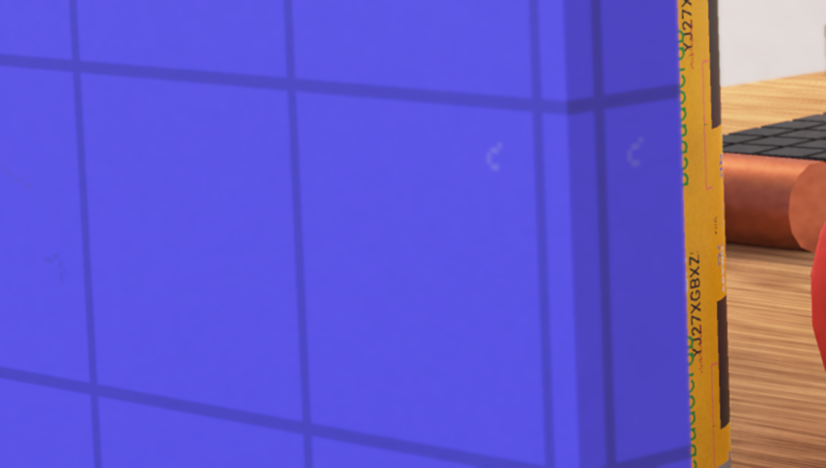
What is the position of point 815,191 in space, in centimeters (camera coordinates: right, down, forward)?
(11.8, -1.2, 112.9)

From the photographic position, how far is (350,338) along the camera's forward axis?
50.3cm

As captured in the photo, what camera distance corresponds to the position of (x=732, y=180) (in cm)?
113.9

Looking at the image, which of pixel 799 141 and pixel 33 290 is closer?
pixel 33 290

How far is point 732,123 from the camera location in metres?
1.436

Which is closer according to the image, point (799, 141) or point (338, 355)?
point (338, 355)

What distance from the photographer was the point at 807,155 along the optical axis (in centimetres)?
121.6

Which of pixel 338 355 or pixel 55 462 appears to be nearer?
pixel 338 355

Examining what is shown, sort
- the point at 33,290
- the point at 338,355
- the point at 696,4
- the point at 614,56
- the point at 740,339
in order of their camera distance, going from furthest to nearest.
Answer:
the point at 740,339
the point at 696,4
the point at 33,290
the point at 338,355
the point at 614,56

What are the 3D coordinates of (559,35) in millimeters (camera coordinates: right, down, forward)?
(18, -24, 467)

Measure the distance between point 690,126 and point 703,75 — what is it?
11 mm

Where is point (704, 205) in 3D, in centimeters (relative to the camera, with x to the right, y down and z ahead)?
(5.8, -0.6, 76.6)

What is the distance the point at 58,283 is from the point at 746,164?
611 mm

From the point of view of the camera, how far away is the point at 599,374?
47.5 cm

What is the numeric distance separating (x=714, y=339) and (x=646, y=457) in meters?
0.292

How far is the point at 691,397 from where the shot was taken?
2.516 ft

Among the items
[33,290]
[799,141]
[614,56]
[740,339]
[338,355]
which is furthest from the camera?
[799,141]

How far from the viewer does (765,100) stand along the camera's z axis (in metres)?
1.500

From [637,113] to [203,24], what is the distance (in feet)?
0.231

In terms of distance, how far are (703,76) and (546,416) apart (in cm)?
29.4

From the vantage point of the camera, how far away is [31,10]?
0.545 metres

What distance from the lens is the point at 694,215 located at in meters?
0.763

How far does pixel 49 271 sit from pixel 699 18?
242 millimetres
